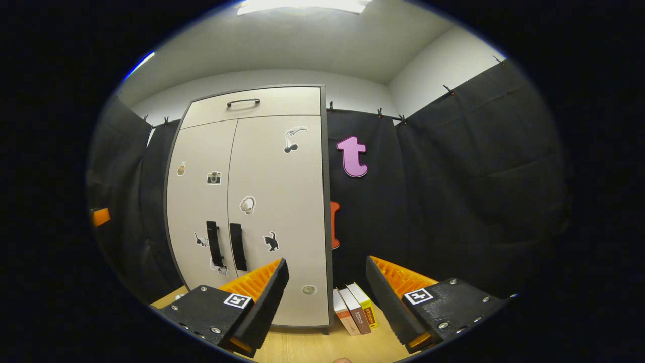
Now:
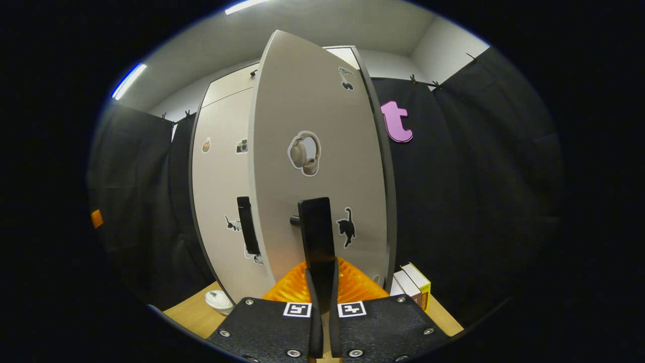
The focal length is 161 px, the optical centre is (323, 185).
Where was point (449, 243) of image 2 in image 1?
hidden
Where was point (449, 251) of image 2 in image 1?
hidden
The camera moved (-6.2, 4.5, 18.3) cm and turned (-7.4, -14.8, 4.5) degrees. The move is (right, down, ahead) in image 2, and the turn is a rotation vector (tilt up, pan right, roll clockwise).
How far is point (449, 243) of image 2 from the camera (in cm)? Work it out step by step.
In image 1: hidden, so can't triangulate
Depth ≈ 53.9 cm
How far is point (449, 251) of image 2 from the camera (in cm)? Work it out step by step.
In image 1: hidden, so can't triangulate
Depth ≈ 53.7 cm
